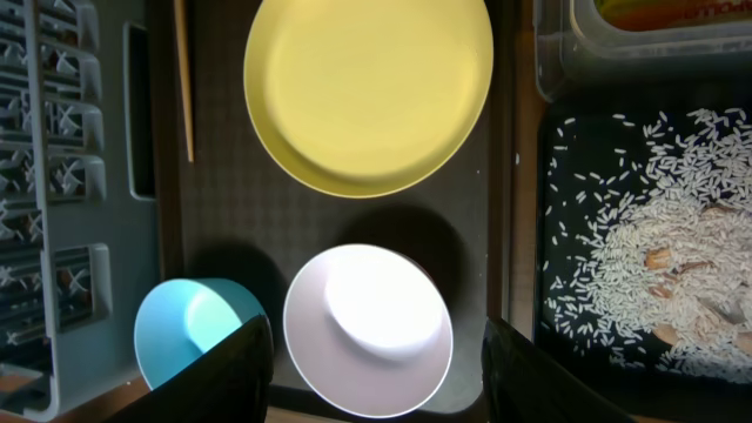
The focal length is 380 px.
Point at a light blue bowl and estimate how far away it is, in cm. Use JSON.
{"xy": [194, 310], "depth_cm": 35.0}
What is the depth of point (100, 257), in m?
0.306
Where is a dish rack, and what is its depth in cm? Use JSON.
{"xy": [79, 275], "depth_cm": 29.3}
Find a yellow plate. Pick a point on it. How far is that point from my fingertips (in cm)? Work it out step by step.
Where the fingertips would meet: at (371, 349), depth ≈ 9.5 cm
Yellow plate: at (367, 69), depth ≈ 28.4 cm
Forward = object depth - fingertip depth = 28.4 - 9.5 = 18.9 cm
Right of the fingertips ≈ -0.4 cm
Down from the fingertips ≈ -13.9 cm
Total distance = √(forward² + right² + down²) = √(18.9² + (-0.4)² + (-13.9)²) = 23.5 cm
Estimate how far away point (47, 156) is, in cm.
26.7
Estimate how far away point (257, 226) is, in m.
0.325
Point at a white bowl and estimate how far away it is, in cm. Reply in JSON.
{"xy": [367, 315], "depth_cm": 30.0}
